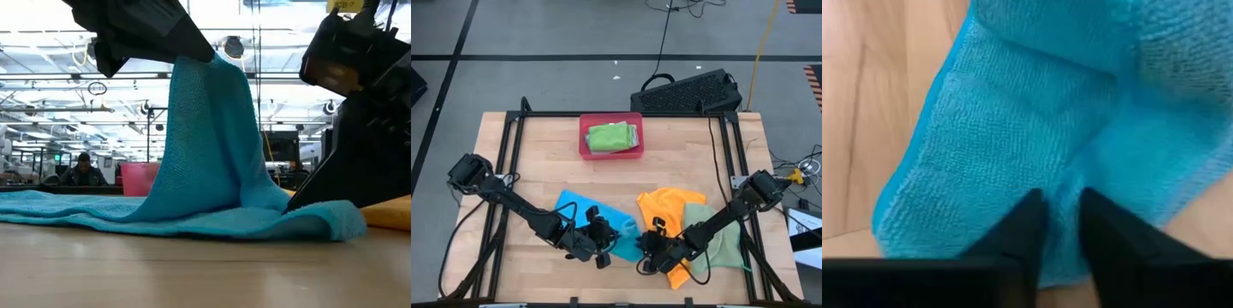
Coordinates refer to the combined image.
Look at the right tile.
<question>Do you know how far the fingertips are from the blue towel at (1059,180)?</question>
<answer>Around 7 mm, I'd say.</answer>
